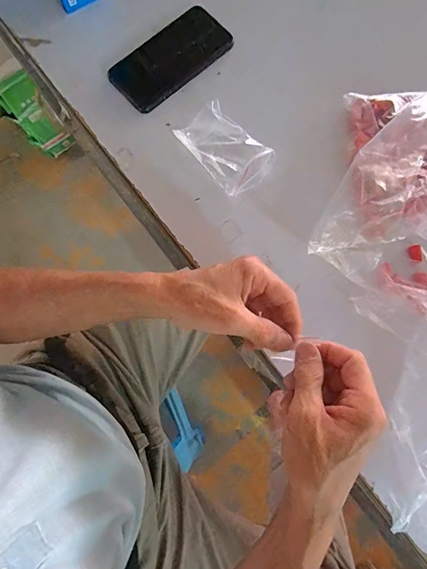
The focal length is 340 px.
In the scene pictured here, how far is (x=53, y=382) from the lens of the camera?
0.39 meters

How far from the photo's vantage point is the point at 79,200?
1.31 meters

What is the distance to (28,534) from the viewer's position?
222 mm

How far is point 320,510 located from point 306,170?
38.1 cm

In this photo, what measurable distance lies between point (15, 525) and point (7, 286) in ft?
0.66

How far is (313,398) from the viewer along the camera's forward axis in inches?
10.21

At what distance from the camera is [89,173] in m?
1.29

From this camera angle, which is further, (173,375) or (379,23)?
(379,23)

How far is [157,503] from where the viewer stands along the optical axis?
458mm

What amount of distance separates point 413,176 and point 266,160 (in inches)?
6.60

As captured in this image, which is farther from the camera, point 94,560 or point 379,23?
point 379,23

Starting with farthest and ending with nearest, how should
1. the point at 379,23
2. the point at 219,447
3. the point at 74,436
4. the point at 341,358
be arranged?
1. the point at 219,447
2. the point at 379,23
3. the point at 74,436
4. the point at 341,358

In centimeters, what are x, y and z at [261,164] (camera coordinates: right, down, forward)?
(5.9, -14.7, 41.4)

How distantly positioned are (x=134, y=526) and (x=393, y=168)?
0.50 metres

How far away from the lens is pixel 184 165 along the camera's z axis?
498mm

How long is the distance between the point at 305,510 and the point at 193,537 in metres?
0.31

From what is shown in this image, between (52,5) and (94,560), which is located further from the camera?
(52,5)

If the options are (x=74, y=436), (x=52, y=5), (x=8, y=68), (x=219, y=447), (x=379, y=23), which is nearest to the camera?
(x=74, y=436)

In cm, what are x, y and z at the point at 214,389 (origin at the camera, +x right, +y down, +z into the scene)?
(0.3, 33.9, 109.2)

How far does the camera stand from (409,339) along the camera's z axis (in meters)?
0.37

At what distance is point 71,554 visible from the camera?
251mm

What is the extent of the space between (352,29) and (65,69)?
22.22 inches

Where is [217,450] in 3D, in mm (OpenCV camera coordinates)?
(13, 531, 1079)
